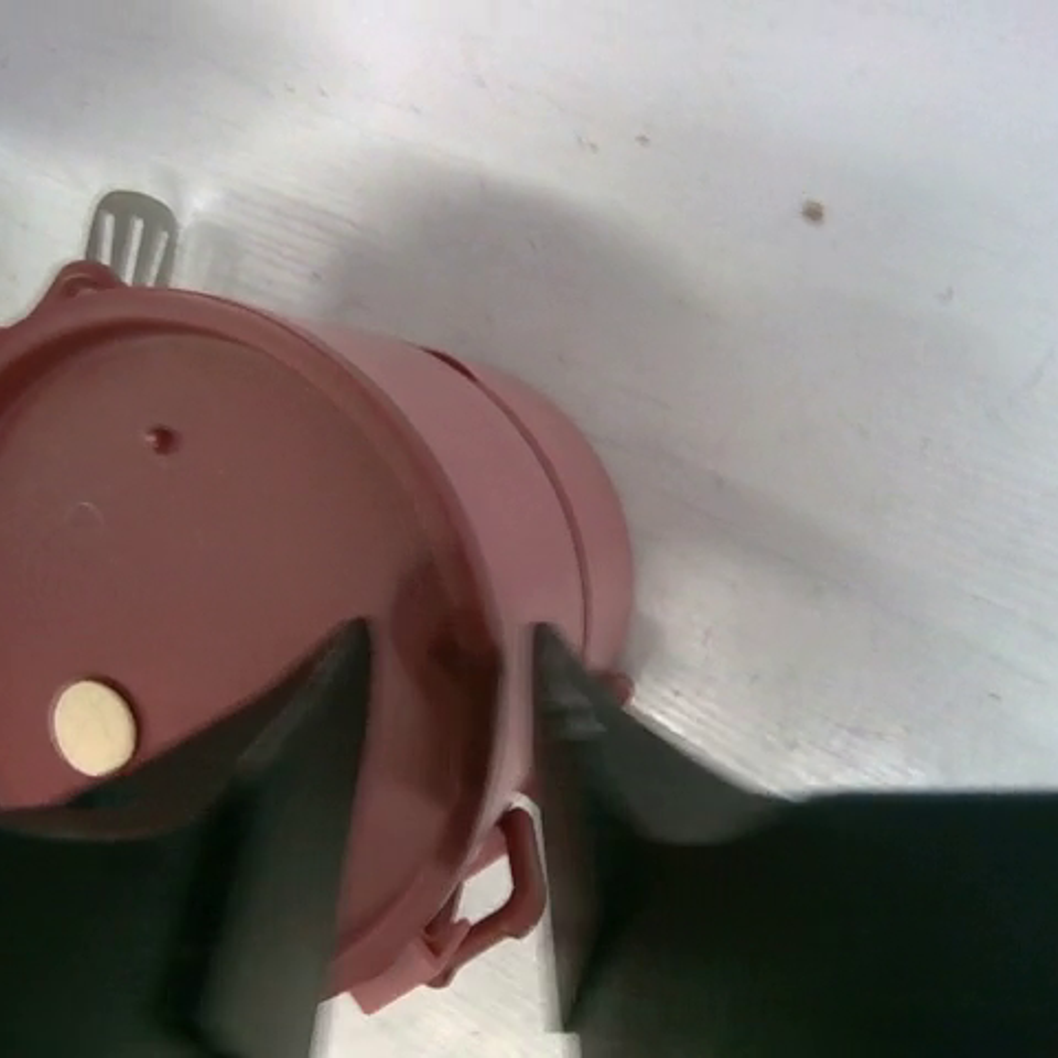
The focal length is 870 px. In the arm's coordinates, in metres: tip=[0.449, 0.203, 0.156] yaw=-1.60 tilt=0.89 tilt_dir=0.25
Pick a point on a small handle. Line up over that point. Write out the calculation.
Small handle: at (457, 942)
Where the gripper would land: (449, 638)
Offset right in the image: about -0.005 m
Offset up in the image: about -0.063 m
Image right, in the arm's axes = (cos(yaw), sin(yaw)) = (cos(-1.60), sin(-1.60)) = (-0.029, -1.000)
Image up, in the arm's axes = (-sin(yaw), cos(yaw)) = (1.000, -0.029)
Move = offset right * image right + offset up * image up = -0.005 * (-0.029, -1.000) + (-0.063) * (1.000, -0.029) = (-0.063, 0.007) m
Target = tip + move = (0.449, 0.203) + (-0.063, 0.007) = (0.386, 0.210) m
Length of the move = sqrt((-0.063)^2 + 0.007^2) = 0.063 m
Lined up already (within 0.02 m)? 0.063 >= 0.02, so no
